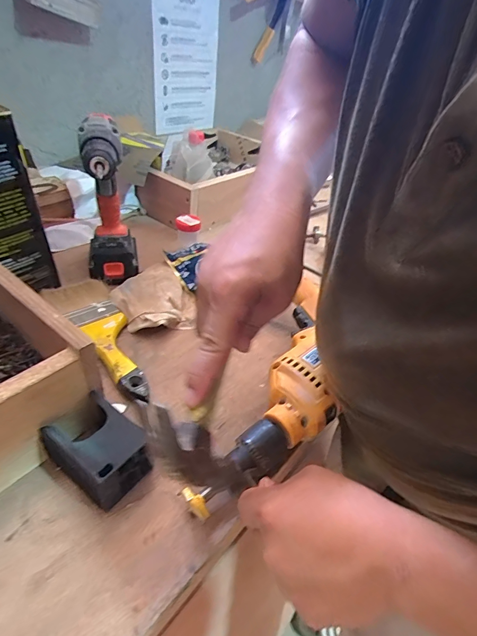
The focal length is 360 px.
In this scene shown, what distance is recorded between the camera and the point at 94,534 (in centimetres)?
30.9

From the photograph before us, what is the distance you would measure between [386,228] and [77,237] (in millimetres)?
592

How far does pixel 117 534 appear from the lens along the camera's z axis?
31.0 cm

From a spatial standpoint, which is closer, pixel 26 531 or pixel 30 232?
pixel 26 531

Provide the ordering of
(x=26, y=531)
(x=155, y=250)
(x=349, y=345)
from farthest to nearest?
(x=155, y=250), (x=26, y=531), (x=349, y=345)

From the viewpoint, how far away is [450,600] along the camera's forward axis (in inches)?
7.95

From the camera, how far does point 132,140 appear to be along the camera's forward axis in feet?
2.65

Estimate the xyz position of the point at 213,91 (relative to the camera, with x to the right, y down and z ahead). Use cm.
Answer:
(-6.7, -61.5, 99.0)

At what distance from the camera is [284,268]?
0.26 metres

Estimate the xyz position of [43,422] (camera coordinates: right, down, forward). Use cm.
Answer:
(-17.3, 9.3, 32.4)

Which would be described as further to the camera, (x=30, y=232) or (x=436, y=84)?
(x=30, y=232)

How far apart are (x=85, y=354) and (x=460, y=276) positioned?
0.954ft

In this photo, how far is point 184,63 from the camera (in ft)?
2.89

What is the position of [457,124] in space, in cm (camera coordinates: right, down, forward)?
(9.1, -8.0, 15.2)

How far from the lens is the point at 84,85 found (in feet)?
2.38

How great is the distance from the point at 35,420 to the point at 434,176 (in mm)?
342

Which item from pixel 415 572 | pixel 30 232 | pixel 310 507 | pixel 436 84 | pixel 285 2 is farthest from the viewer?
pixel 285 2

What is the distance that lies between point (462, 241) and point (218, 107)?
1.04m

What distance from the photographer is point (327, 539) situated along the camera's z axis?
9.15 inches

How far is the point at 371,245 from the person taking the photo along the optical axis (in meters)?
0.23

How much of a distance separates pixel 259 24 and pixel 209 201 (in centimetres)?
63.2

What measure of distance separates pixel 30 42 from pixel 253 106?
2.184 feet

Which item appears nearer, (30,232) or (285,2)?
(30,232)
